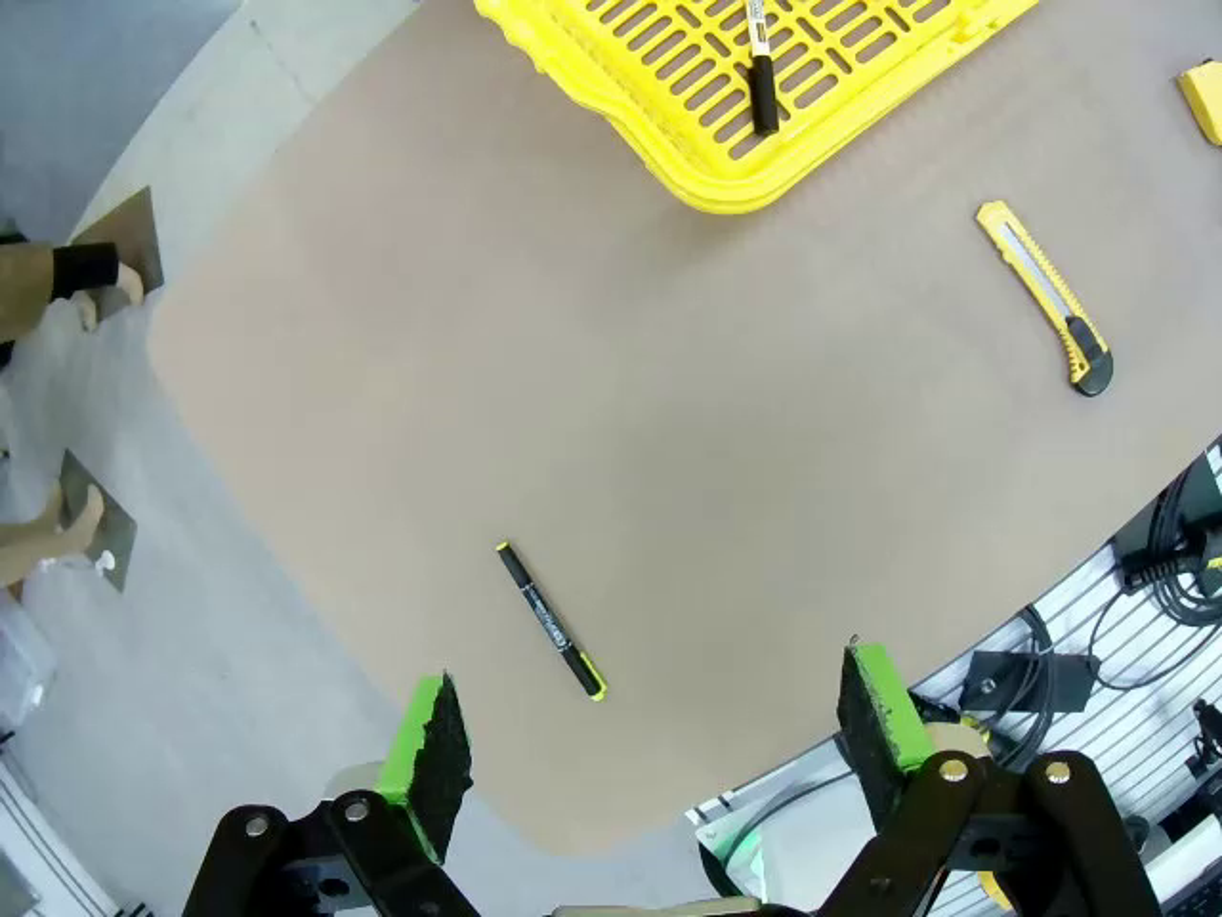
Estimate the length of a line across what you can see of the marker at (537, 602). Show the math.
Real span ≈ 13.4 cm
Edges: (498, 545), (603, 698)
Apparent span = √((603 − 498)² + (698 − 545)²) = 186 px
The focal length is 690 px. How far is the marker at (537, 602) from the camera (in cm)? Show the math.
Depth = focal length × real span ÷ apparent span = 690 × 13.4 ÷ 186 = 49.7 cm
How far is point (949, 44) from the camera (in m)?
0.20
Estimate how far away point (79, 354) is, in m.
1.57
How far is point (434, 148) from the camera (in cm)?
42.3
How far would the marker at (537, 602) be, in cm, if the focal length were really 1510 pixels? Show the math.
Depth = focal length × real span ÷ apparent span = 1510 × 13.4 ÷ 186 = 108.8 cm
